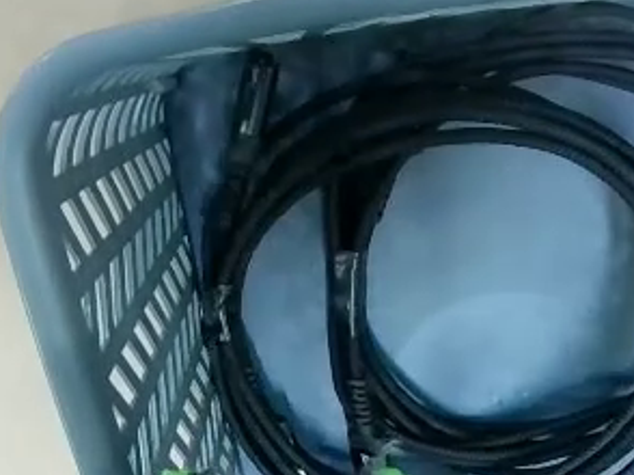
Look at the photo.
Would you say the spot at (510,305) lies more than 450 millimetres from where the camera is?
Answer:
no
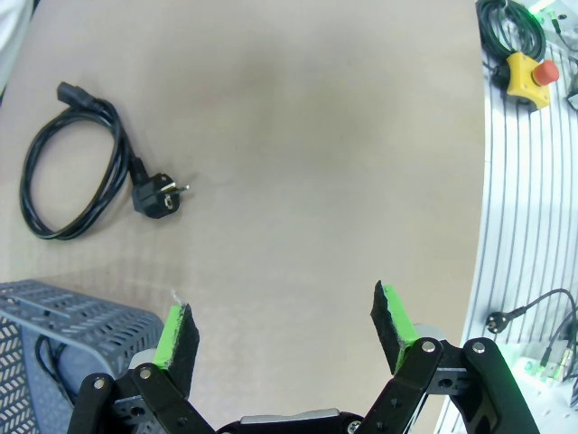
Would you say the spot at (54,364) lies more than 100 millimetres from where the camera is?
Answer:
yes
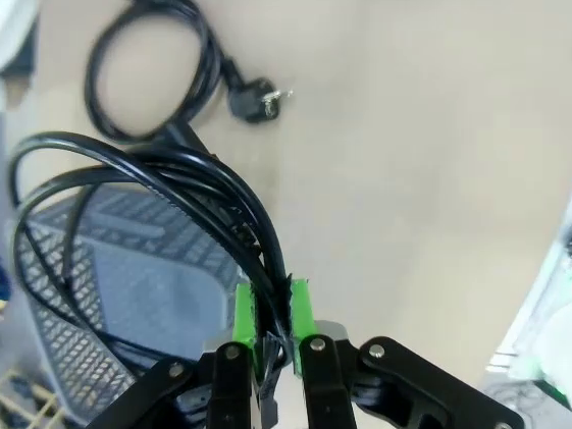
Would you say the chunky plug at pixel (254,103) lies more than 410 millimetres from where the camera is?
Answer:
no
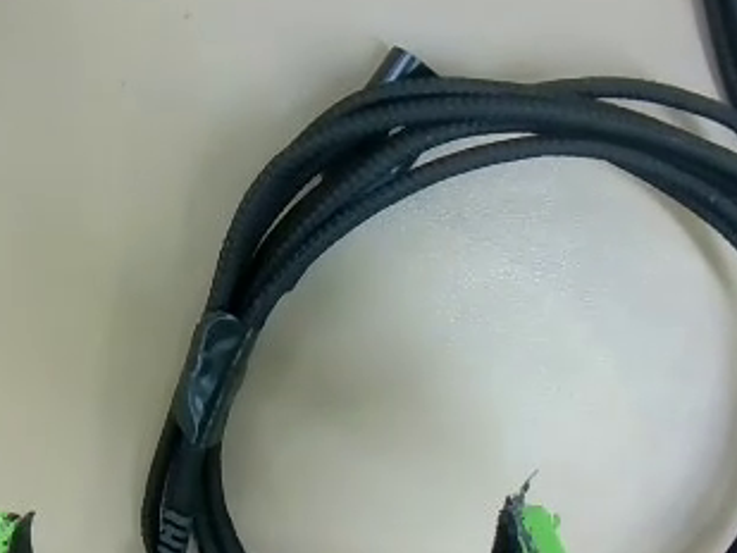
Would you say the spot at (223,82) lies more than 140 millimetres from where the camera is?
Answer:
yes
